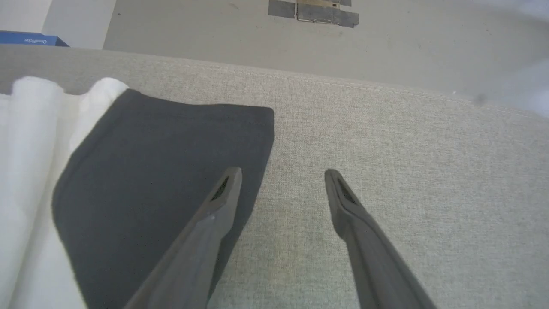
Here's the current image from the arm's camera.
**Question:** What depth would a depth sensor at the camera report for the surface at column 250, row 270?
A) 578 millimetres
B) 265 millimetres
C) 121 millimetres
D) 1263 millimetres
**Answer:** C

**Question:** distance from camera to the surface at column 499, row 221?
A) 103 millimetres
B) 148 millimetres
C) 71 millimetres
D) 50 millimetres
**Answer:** B

**Question:** Give me the range from the camera to the surface at column 397, row 35.
A) 579 millimetres
B) 1077 millimetres
C) 2004 millimetres
**Answer:** A

**Question:** For this photo, is the surface at column 244, row 49 or the surface at column 401, row 222 closer to the camera?
A) the surface at column 244, row 49
B) the surface at column 401, row 222
**Answer:** B

**Question:** Tell me how far into the scene the surface at column 350, row 288 sits, measured from the camera.
A) 128 millimetres
B) 183 millimetres
C) 260 millimetres
**Answer:** A

**Question:** Work out how far the surface at column 397, row 35 is from the surface at column 244, row 49.
A) 428 millimetres
B) 225 millimetres
C) 812 millimetres
**Answer:** A

**Question:** How much distance lies between the surface at column 401, row 222 and the surface at column 250, row 270, point to point?
A) 317 millimetres
B) 59 millimetres
C) 181 millimetres
D) 104 millimetres
**Answer:** D

